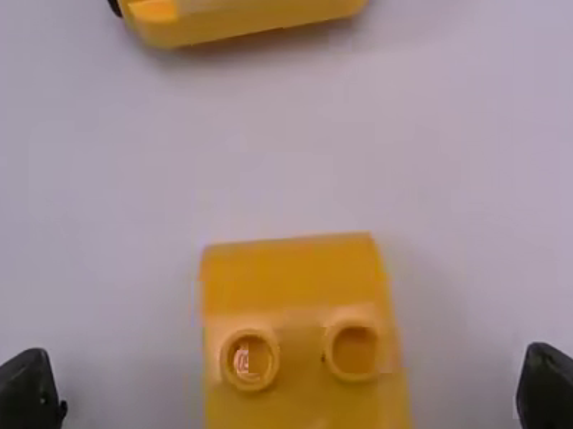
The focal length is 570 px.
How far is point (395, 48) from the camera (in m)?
0.135
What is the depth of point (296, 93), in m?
0.130
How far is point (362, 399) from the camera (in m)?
0.083
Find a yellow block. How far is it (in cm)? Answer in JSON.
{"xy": [303, 375], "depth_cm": 8.4}
